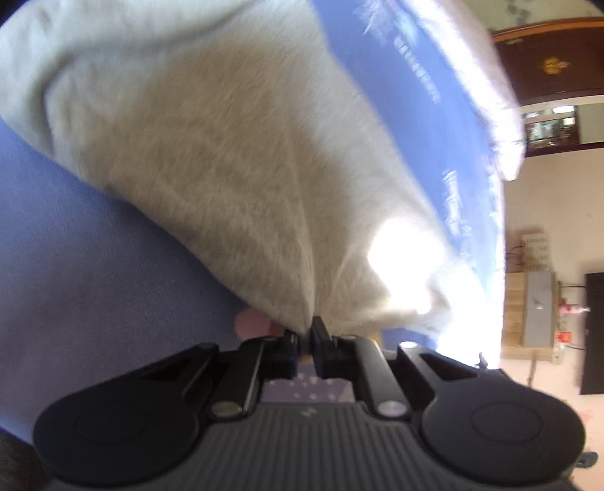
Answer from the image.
Q: Tell me the distance from the viewpoint to the point at (211,151). (Unit: cm) Digits only.
A: 13.4
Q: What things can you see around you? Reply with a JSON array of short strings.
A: ["grey cloth", "blue printed fabric", "shiny pale material", "black gripper", "dark wooden furniture with a gold-coloured ornament", "light wood and grey cabinet", "dark flat panel", "pale wall"]
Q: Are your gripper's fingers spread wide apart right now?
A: No, they are nearly together.
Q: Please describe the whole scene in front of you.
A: Your black gripper is at a gathered point of a soft grey cloth, which lies over a blue printed surface with a bright patch of light on it. Beyond the fabric, the room appears tilted, with a pale wall, dark wooden furniture, a light wood and grey cabinet and a dark panel along the right side.
